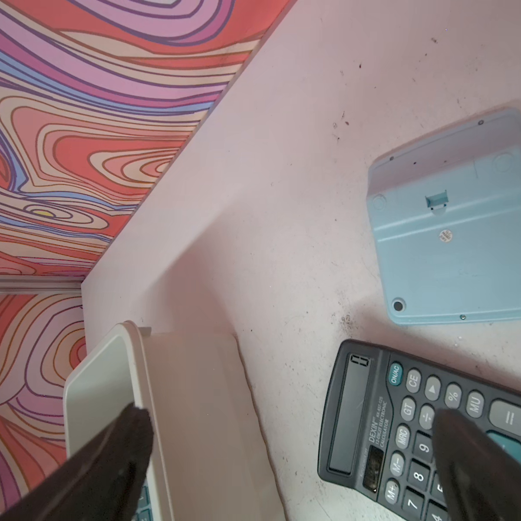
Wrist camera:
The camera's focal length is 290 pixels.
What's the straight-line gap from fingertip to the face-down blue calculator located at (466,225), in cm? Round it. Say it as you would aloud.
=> nineteen centimetres
